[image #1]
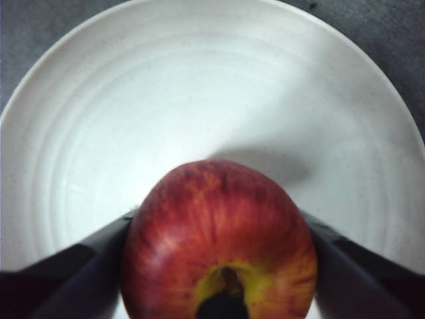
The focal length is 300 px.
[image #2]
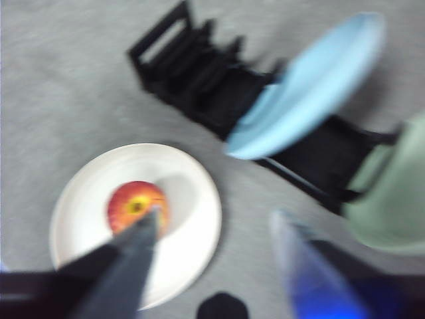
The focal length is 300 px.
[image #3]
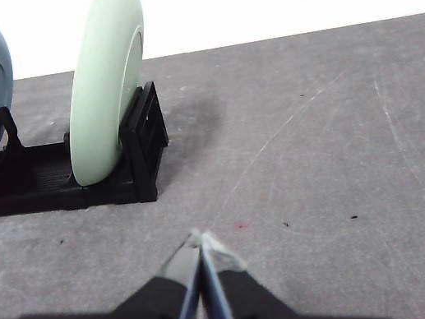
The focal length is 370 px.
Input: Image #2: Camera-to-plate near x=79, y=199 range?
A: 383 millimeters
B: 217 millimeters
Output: A
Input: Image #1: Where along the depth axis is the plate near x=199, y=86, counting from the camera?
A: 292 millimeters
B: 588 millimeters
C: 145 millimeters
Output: C
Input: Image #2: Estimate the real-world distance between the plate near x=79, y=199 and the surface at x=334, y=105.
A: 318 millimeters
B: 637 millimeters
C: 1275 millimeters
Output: A
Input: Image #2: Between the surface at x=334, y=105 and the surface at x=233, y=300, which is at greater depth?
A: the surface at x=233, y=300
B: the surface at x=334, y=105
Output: A
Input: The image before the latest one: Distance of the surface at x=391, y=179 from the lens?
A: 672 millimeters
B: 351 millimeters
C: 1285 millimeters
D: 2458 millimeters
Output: B
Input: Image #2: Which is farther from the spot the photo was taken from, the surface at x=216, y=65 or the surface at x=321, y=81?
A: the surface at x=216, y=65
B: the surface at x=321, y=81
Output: A
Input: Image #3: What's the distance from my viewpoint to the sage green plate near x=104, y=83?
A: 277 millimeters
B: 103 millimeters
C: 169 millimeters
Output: A
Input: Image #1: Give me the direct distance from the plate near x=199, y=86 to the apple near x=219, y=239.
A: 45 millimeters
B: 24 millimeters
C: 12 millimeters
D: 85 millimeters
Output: D
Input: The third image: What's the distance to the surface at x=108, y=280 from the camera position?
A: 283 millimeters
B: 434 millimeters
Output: A
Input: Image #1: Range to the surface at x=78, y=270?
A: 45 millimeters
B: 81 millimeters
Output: B
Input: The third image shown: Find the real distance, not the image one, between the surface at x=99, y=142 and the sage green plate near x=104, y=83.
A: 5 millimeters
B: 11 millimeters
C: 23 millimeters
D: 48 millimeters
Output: D
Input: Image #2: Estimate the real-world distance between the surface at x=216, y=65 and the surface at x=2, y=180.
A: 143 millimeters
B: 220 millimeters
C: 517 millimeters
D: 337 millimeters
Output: D
